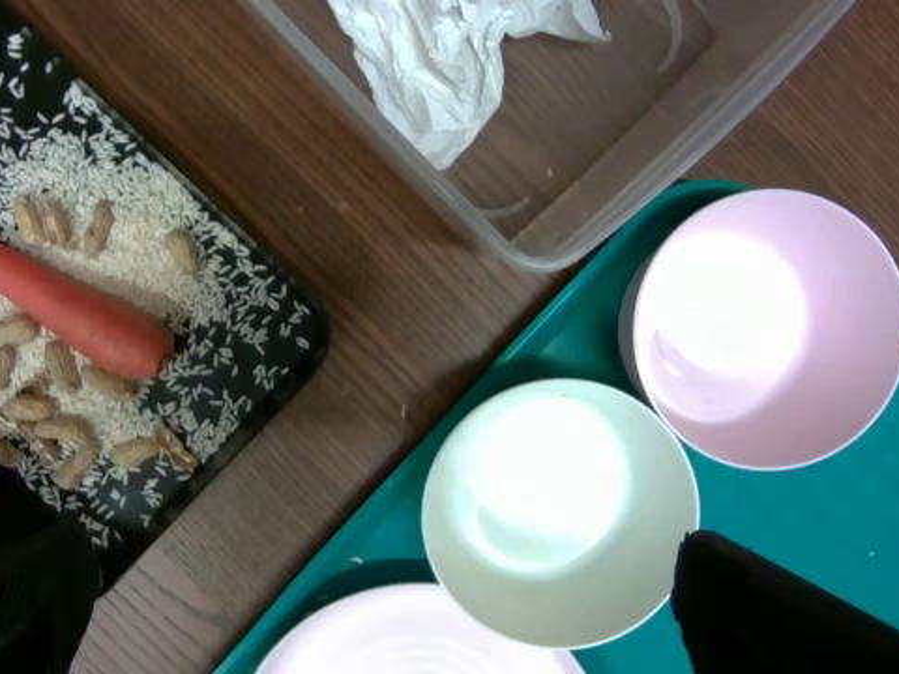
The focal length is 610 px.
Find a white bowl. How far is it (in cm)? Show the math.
Pixel: (562, 487)
Edges: (505, 636), (611, 388)
Size in the image = sqrt((611 - 505)^2 + (636 - 388)^2) = 270 px
Actual size: about 11.8 cm
Depth = focal length * actual size / size in the image = 610 * 11.8 / 270 = 26.7 cm
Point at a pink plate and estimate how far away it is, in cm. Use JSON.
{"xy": [396, 630], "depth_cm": 30.5}
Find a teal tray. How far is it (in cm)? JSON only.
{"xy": [866, 521], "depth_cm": 30.8}
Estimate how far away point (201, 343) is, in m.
0.300
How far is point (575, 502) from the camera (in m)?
0.296
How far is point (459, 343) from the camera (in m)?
0.304
